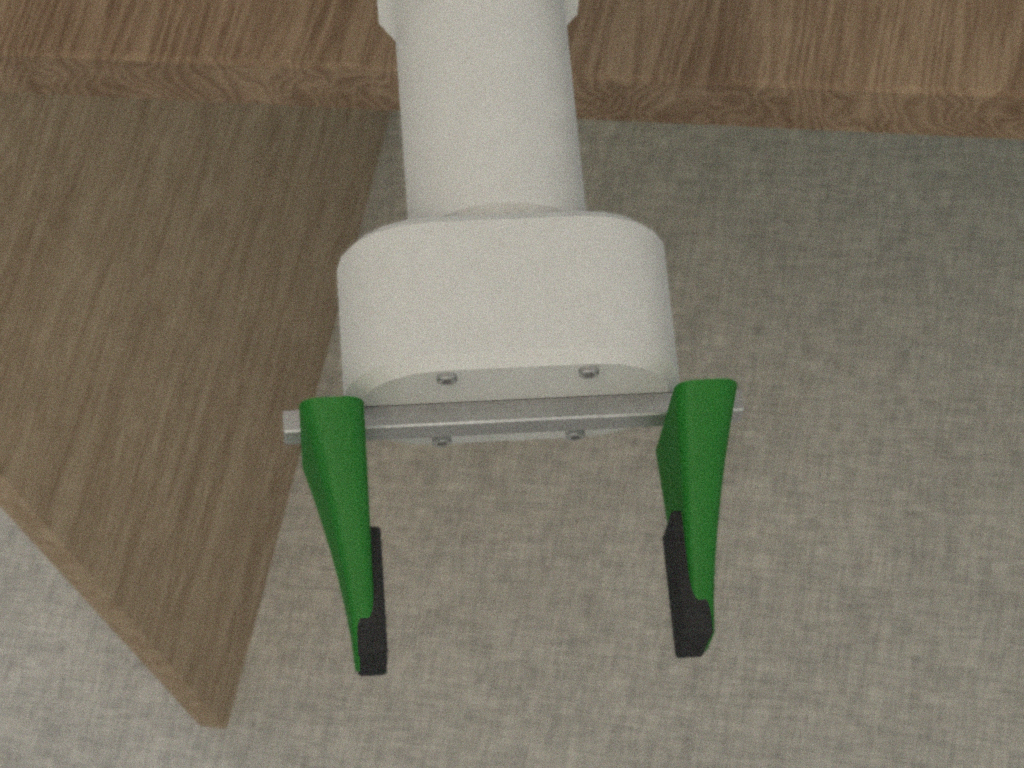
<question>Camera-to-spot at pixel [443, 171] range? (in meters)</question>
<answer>Roughly 0.59 metres.</answer>
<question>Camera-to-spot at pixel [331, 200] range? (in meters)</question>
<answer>Roughly 1.74 metres.</answer>
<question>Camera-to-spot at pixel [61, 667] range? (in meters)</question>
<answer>Roughly 1.67 metres.</answer>
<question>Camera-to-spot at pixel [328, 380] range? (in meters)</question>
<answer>Roughly 1.74 metres.</answer>
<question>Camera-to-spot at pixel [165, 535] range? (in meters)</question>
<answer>Roughly 1.50 metres.</answer>
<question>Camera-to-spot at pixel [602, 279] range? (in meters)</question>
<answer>Roughly 0.57 metres.</answer>
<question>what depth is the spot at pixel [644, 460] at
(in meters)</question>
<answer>I'd say 1.65 metres.</answer>
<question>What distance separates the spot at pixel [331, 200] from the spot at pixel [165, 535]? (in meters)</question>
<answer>That's roughly 0.34 metres.</answer>
